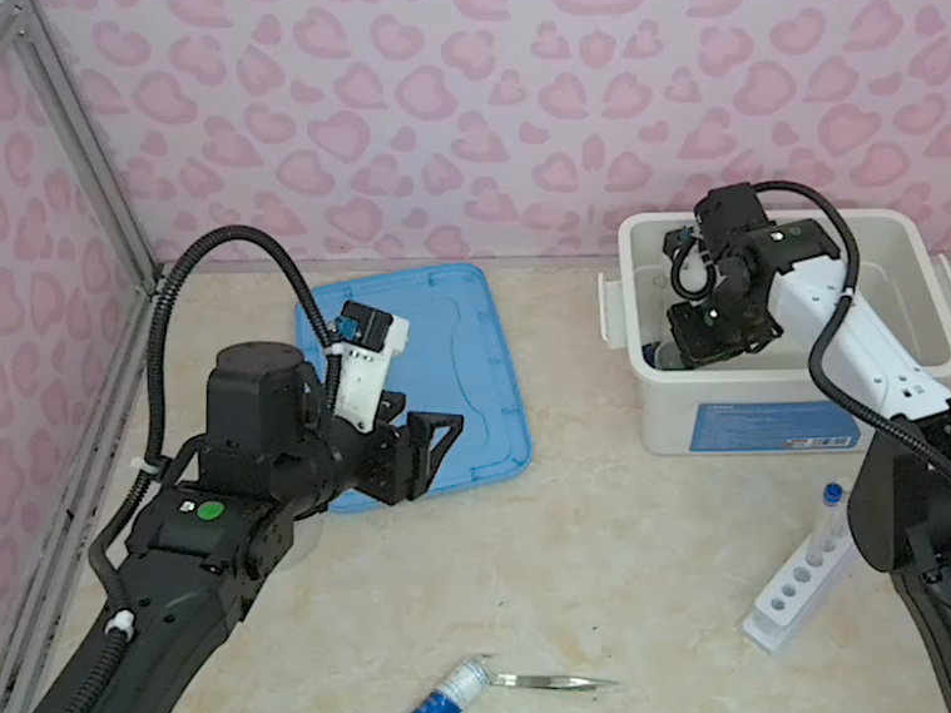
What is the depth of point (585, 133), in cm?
111.8
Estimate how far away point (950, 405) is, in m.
0.687
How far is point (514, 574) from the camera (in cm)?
95.5
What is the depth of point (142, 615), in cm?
51.0
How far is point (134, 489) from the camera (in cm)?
62.2
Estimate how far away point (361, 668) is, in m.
0.895
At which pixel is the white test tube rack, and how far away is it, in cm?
(777, 610), 87.7 cm
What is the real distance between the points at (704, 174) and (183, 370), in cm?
68.0
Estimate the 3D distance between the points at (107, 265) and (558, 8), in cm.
65.6
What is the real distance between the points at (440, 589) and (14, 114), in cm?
66.7
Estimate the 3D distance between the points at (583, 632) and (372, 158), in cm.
60.6
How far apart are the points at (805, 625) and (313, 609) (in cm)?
48.1
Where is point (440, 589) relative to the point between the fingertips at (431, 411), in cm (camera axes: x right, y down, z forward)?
-0.8, 18.9, 14.0
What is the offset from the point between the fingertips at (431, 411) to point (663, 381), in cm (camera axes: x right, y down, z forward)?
21.3, -2.1, 12.0
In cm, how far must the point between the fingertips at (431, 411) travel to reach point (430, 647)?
25.7
